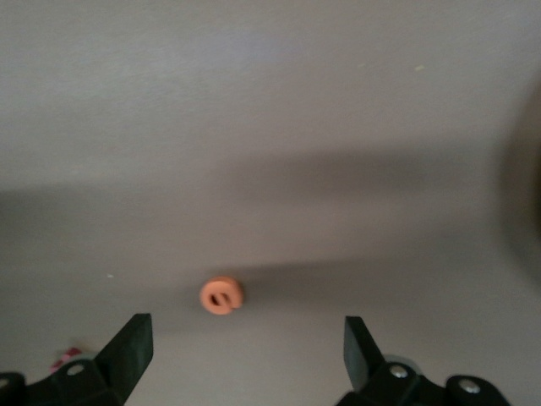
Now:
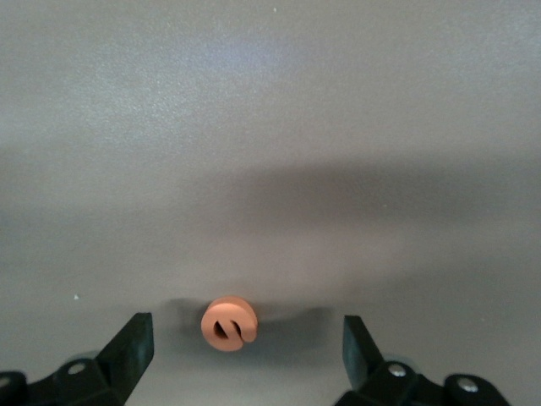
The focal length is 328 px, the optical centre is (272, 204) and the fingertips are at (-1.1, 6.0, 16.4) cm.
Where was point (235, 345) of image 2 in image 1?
[226, 310]
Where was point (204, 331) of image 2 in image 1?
[202, 300]
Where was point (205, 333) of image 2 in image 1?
[203, 301]
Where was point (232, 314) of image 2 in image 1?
[223, 289]
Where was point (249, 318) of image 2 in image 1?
[237, 292]
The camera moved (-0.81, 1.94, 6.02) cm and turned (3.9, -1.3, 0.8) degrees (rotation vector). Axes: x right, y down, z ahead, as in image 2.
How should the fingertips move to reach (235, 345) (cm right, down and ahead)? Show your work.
In image 1: (226, 310)
Lens distortion: small
Without the rotation = (226, 310) rotated by (-3.9, 1.3, -0.8) degrees = (234, 336)
Parallax in y = 336 - 345 = -9 px, too small to triangulate
Estimated depth ≈ 15.8 cm
Right of the camera = (x - centre x) * depth / focal length = (235 - 272) * 15.8 / 328 = -1.8 cm
Down from the camera = (y - centre y) * depth / focal length = (345 - 204) * 15.8 / 328 = 6.8 cm
Offset = (right, down, depth) - fingertips = (-1.8, 6.8, 15.8) - (-1.1, 6.0, 16.4) = (-0.7, 0.8, -0.6) cm
Between the fingers? yes
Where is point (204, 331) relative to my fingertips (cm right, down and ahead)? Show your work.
In image 1: (202, 300)
Lens distortion: small
Without the rotation = (202, 300) rotated by (-3.9, 1.3, -0.8) degrees = (210, 325)
Parallax in x = 210 - 204 = 6 px, too small to triangulate
Estimated depth ≈ 15.7 cm
Right of the camera = (x - centre x) * depth / focal length = (204 - 272) * 15.7 / 328 = -3.3 cm
Down from the camera = (y - centre y) * depth / focal length = (331 - 204) * 15.7 / 328 = 6.1 cm
Offset = (right, down, depth) - fingertips = (-3.3, 6.1, 15.7) - (-1.1, 6.0, 16.4) = (-2.2, 0.1, -0.7) cm
Between the fingers? maybe
